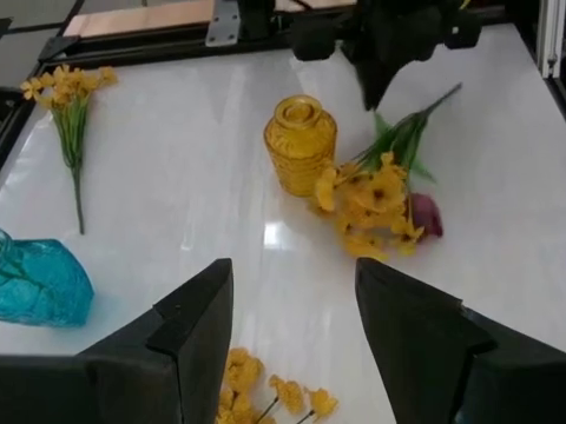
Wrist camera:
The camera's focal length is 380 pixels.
<question>The yellow vase at column 301, row 127: how wide? Give it in centimetres. Number only.</question>
<answer>7.0</answer>
<question>Estimate depth: the teal vase at column 32, row 290. Give it in centimetres. Number only.</question>
<answer>32.0</answer>
<question>distance camera the yellow vase at column 301, row 127
Give it in centimetres. Number only.</question>
<answer>35.1</answer>
<question>Give the depth of the yellow bloom at column 288, row 389 relative to the camera. Give it in centimetres. Number only.</question>
<answer>30.7</answer>
